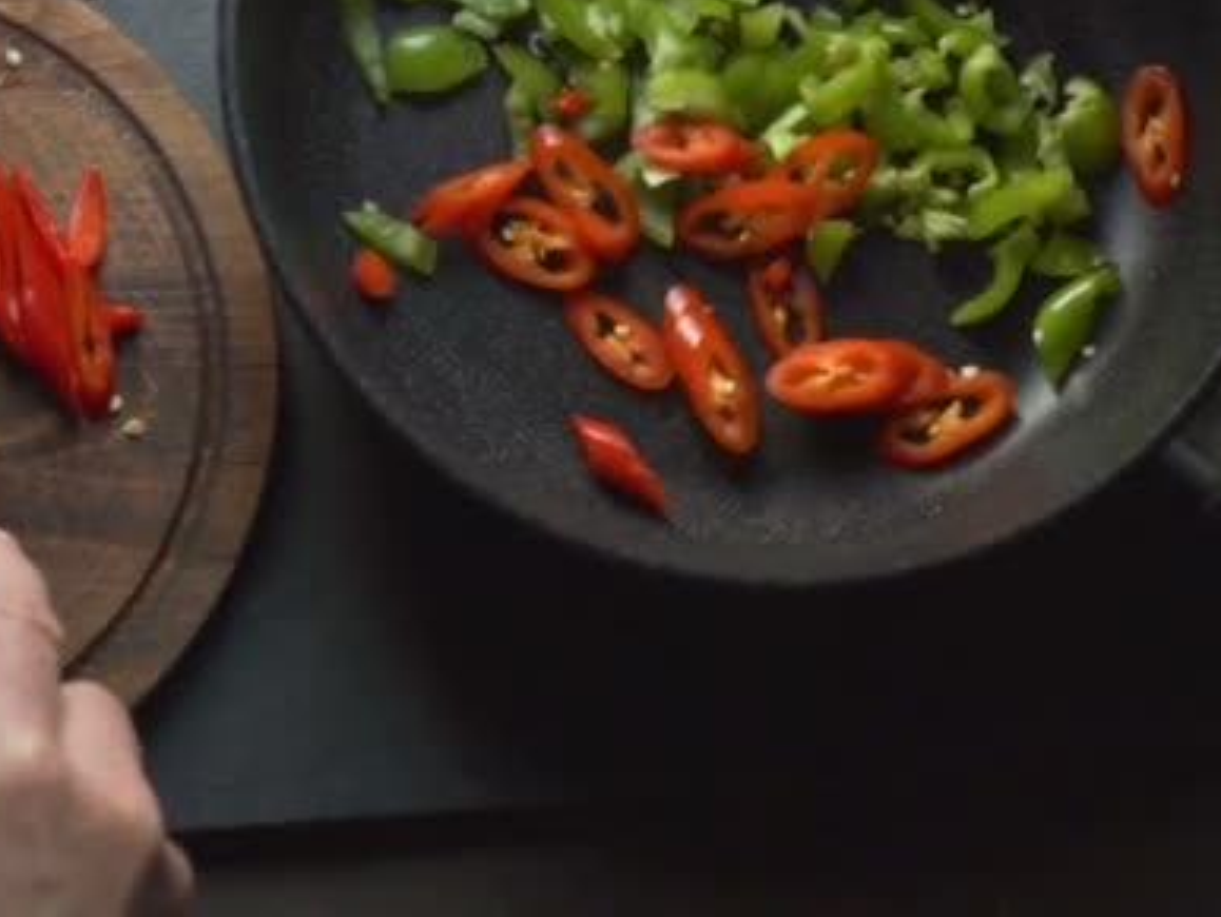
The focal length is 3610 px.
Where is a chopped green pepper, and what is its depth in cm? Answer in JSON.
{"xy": [359, 17], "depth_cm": 94.6}
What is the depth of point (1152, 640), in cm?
93.4
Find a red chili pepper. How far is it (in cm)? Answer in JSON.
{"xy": [7, 229], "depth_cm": 92.1}
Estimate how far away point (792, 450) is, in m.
0.918
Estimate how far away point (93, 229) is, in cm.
93.0
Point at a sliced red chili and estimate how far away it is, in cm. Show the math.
Pixel: (710, 371)
Opposite edges: (675, 286), (748, 453)
Apparent span = sqrt((748 - 675)^2 + (453 - 286)^2) = 182 px
True span: about 4.6 cm
Depth = focal length * true span / apparent span = 3610 * 4.6 / 182 = 91.2 cm
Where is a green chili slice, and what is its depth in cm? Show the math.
Pixel: (1070, 320)
Opposite edges: (1045, 377), (1105, 267)
Apparent span = sqrt((1105 - 1045)^2 + (377 - 267)^2) = 125 px
True span: about 3.2 cm
Depth = focal length * true span / apparent span = 3610 * 3.2 / 125 = 92.4 cm
